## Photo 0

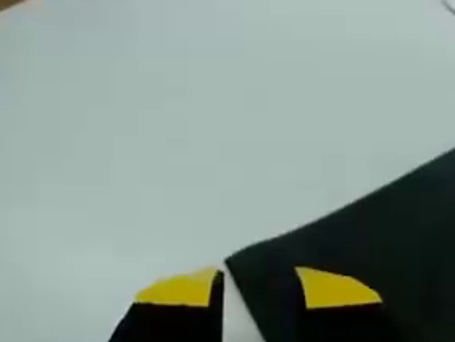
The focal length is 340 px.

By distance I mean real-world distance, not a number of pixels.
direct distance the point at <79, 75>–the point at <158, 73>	11.7 centimeters
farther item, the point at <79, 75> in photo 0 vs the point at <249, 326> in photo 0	The point at <79, 75> in photo 0
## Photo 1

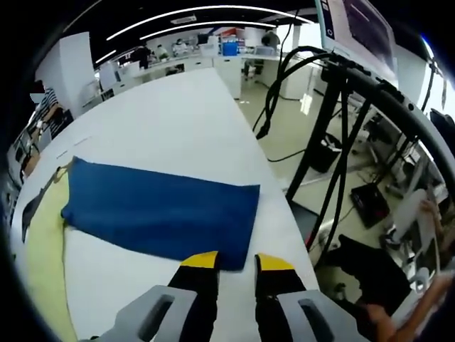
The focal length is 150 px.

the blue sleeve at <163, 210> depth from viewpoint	14.1 centimeters
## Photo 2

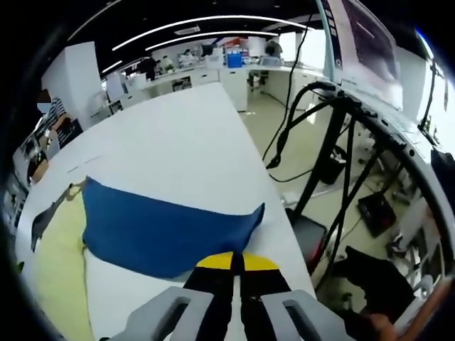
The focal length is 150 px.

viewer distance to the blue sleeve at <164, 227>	17.5 centimeters
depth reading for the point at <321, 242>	78.3 centimeters
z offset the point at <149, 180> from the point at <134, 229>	7.1 centimeters
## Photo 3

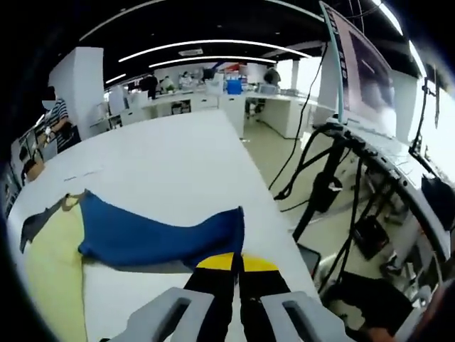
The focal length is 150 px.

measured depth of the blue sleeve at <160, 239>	18.5 centimeters
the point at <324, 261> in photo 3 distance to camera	84.7 centimeters
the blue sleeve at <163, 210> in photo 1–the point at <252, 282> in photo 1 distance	10.9 centimeters
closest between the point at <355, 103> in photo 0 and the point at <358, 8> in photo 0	The point at <355, 103> in photo 0
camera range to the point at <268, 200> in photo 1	16.0 centimeters
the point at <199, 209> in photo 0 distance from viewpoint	20.8 centimeters
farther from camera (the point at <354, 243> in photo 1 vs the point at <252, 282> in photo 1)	The point at <354, 243> in photo 1
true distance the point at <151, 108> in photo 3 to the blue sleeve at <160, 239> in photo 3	276.1 centimeters
